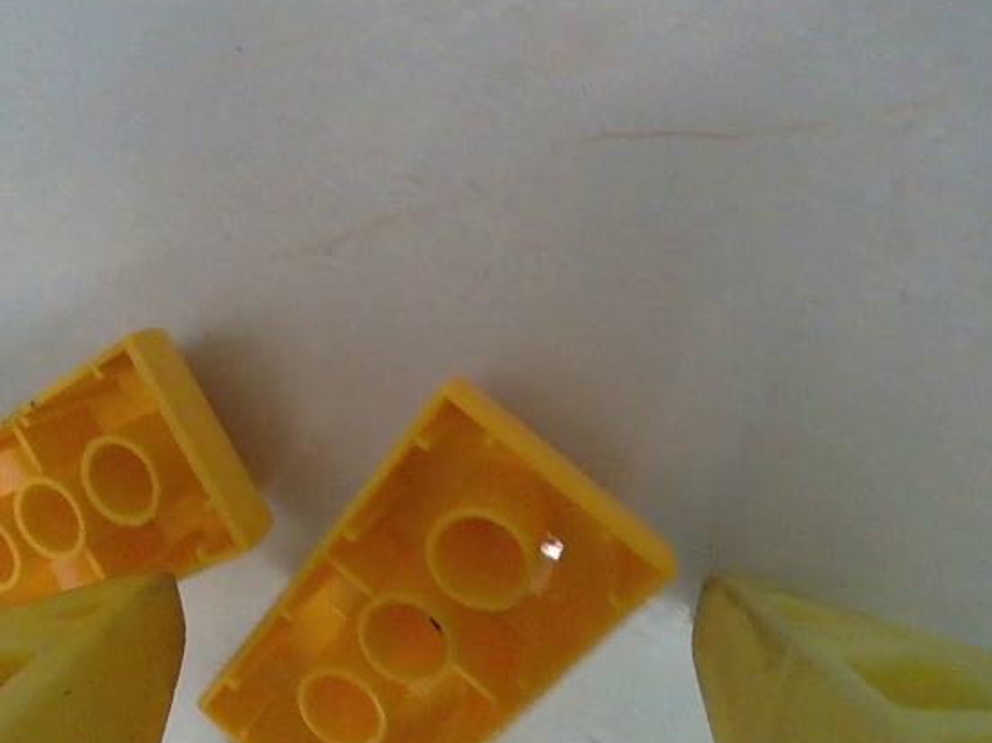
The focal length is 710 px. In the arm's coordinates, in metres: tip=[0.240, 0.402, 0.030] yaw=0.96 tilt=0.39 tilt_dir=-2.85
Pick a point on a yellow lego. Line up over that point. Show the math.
Yellow lego: at (478, 565)
Spot straight below the gripper: (439, 610)
Offset right in the image ≈ 0.007 m
Offset up in the image ≈ 0.011 m
Image right, in the arm's axes = (cos(yaw), sin(yaw)) = (cos(0.96), sin(0.96)) = (0.574, 0.819)
Image up, in the arm's axes = (-sin(yaw), cos(yaw)) = (-0.819, 0.574)
Move = offset right × image right + offset up × image up = 0.007 × (0.574, 0.819) + 0.011 × (-0.819, 0.574) = (-0.005, 0.012) m
Target = tip + move = (0.240, 0.402) + (-0.005, 0.012) = (0.235, 0.414) m
Length of the move = √((-0.005)² + 0.012²) = 0.013 m
Lined up before the move (within 0.02 m)? 0.013 < 0.02, so yes
